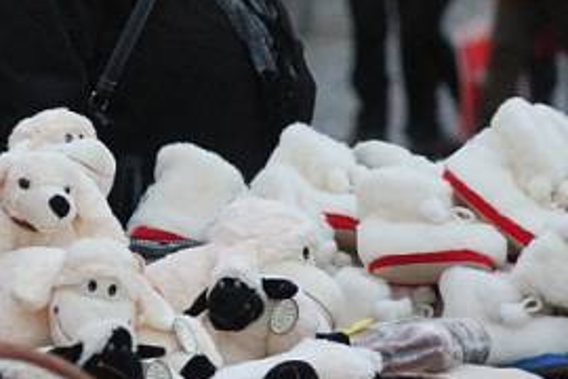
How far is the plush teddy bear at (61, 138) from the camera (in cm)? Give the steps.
Opposite edges: (15, 125), (116, 172)
Real size across the view ~ 15.8 cm
Size in pixels = sqrt((116 - 15)**2 + (172 - 125)**2) = 111 px
Focal length ~ 6830 px
Depth = focal length * real size / size in pixels = 6830 * 15.8 / 111 = 972.2 cm
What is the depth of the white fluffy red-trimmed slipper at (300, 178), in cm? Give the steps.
Opposite edges: (254, 178), (354, 239)
Real size across the view ~ 17.9 cm
Size in pixels = sqrt((354 - 254)**2 + (239 - 178)**2) = 117 px
Depth = focal length * real size / size in pixels = 6830 * 17.9 / 117 = 1044.9 cm
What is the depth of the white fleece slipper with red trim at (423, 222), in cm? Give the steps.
Opposite edges: (356, 243), (507, 244)
Real size across the view ~ 22.1 cm
Size in pixels = sqrt((507 - 356)**2 + (244 - 243)**2) = 151 px
Depth = focal length * real size / size in pixels = 6830 * 22.1 / 151 = 999.6 cm
